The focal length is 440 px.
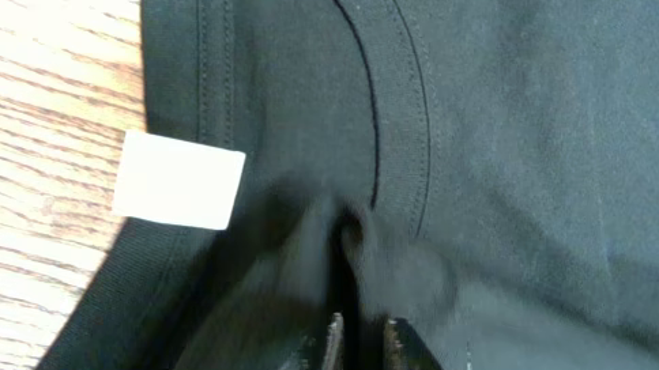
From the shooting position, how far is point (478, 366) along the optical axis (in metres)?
0.171

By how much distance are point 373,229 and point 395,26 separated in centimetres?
7.3

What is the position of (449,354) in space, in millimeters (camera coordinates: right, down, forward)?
(46, 65, 167)

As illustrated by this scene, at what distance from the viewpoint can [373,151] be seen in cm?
15.8

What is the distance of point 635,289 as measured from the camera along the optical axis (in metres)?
0.186

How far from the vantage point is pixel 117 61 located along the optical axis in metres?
0.147

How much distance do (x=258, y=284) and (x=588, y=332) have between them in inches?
5.61

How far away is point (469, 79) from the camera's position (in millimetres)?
160

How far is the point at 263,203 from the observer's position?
0.153 m

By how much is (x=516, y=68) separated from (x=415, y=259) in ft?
0.268

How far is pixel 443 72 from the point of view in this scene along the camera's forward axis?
0.159 metres

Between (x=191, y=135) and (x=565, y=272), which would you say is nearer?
(x=191, y=135)

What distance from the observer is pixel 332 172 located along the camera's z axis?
156 mm

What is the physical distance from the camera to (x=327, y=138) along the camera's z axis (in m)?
0.155

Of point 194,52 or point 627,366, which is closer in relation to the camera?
point 194,52

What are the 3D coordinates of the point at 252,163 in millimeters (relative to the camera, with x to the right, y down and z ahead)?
(-26, -7, 153)

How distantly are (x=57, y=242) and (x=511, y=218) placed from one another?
0.159 metres

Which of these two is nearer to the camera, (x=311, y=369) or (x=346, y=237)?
(x=311, y=369)

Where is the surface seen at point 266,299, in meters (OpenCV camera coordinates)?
(-0.020, 0.037, 0.146)

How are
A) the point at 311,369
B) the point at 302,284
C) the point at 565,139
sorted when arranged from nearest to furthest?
the point at 311,369, the point at 302,284, the point at 565,139

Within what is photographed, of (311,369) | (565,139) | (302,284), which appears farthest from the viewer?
(565,139)

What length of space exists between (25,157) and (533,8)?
182mm

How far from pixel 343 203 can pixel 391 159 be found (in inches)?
0.91
